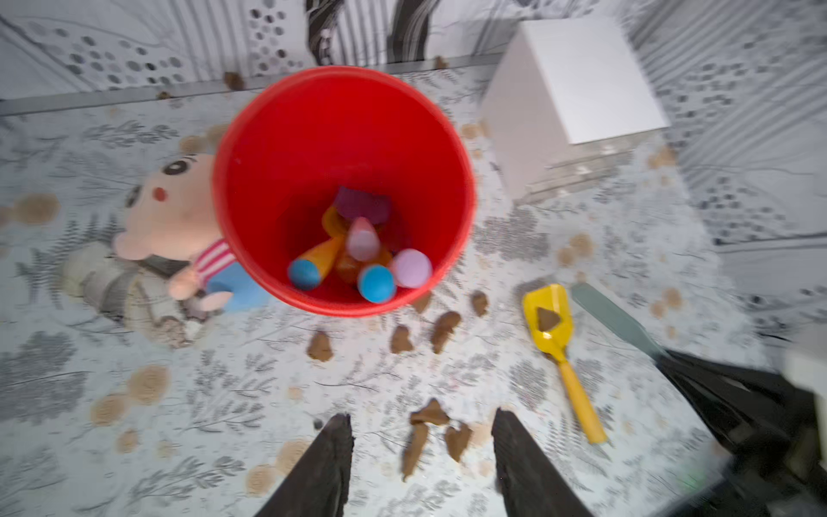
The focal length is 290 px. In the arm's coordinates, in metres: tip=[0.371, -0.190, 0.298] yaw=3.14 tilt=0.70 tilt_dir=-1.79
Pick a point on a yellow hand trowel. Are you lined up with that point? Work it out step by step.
Yellow hand trowel: at (544, 302)
Going straight down, the gripper lands at: (379, 352)
Gap right in the picture ≈ 0.242 m
Gap up in the picture ≈ 0.062 m
Picture right, in the arm's axes = (cos(yaw), sin(yaw)) = (cos(3.14), sin(3.14)) = (-1.000, 0.002)
Picture up, in the arm's axes = (-sin(yaw), cos(yaw)) = (-0.002, -1.000)
Move = gap right × picture right + gap up × picture up = 0.242 × (-1.000, 0.002) + 0.062 × (-0.002, -1.000) = (-0.242, -0.062) m
New position = tip + move = (0.371, -0.190) + (-0.242, -0.062) = (0.129, -0.252) m
Distance to move = √((-0.242)² + (-0.062)²) = 0.250 m
Lined up (within 0.02 m)? 0.250 ≥ 0.02, so no
